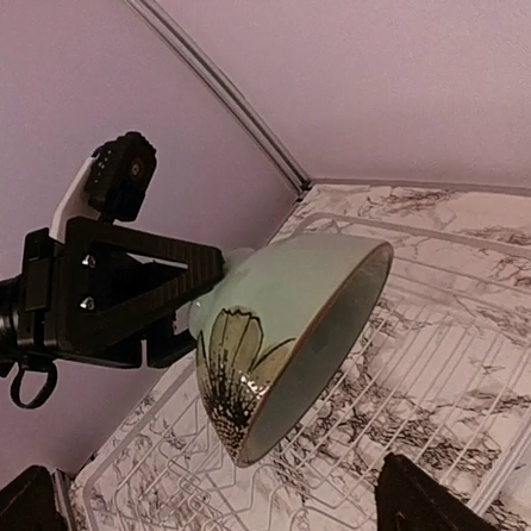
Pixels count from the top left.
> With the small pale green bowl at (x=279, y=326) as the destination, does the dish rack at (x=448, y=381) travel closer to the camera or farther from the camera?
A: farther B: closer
B
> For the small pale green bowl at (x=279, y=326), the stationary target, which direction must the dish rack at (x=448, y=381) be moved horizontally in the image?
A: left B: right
A
